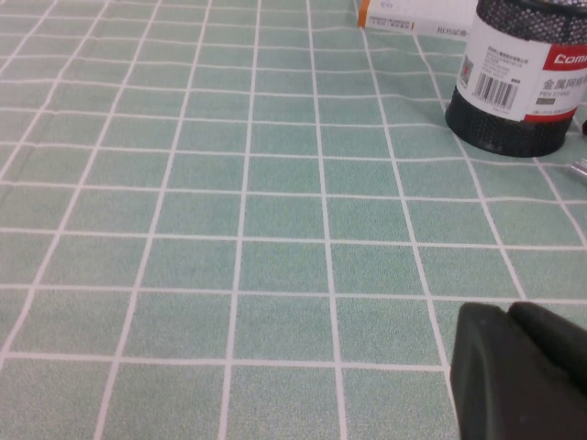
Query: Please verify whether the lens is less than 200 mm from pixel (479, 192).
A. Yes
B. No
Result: B
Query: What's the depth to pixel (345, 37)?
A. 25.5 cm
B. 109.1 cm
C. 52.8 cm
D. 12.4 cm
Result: C
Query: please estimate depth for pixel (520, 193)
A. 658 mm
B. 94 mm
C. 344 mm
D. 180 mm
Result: C
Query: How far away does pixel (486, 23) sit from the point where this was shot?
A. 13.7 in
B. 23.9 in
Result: A
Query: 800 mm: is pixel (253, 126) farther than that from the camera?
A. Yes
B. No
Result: B
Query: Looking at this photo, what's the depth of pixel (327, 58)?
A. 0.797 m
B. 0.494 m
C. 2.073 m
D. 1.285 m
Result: B
